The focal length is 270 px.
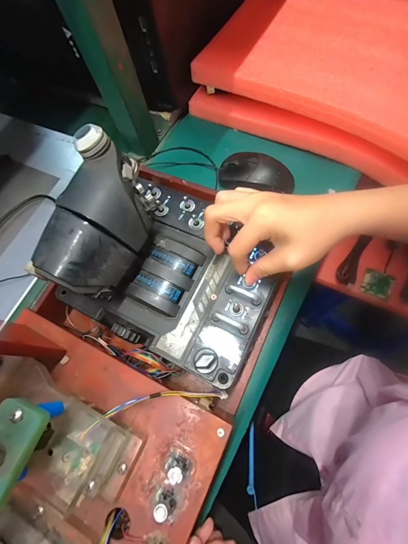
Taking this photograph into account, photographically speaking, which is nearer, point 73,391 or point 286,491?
point 73,391

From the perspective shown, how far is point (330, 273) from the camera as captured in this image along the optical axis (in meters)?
0.576

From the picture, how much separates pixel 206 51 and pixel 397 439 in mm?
508

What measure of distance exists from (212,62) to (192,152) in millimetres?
123

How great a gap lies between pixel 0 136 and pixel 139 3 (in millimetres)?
341

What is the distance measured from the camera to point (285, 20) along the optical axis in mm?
409

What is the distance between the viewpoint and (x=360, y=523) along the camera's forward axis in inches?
7.54

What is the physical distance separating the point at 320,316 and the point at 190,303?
30.43 inches

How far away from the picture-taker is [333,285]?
1.891 feet

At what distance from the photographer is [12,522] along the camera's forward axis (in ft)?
0.686

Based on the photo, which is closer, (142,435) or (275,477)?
(142,435)

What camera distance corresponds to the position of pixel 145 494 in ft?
0.725

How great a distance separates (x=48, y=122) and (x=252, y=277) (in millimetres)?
617

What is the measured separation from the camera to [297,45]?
15.10 inches

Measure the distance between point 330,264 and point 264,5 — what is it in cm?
47.0

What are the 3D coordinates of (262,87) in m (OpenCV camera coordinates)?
(0.081, -0.256, 0.368)

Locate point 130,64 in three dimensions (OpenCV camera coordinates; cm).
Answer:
(-9.4, -26.5, 34.0)

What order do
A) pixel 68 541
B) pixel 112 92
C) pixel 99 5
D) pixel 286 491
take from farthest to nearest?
pixel 286 491
pixel 112 92
pixel 99 5
pixel 68 541

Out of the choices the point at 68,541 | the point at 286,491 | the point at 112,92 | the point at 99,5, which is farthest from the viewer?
the point at 286,491

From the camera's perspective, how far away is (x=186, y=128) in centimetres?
46.5

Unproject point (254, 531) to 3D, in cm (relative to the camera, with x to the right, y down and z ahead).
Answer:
(8.5, 43.1, 44.2)

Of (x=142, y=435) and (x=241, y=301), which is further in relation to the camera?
(x=241, y=301)

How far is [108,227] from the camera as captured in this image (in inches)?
10.04
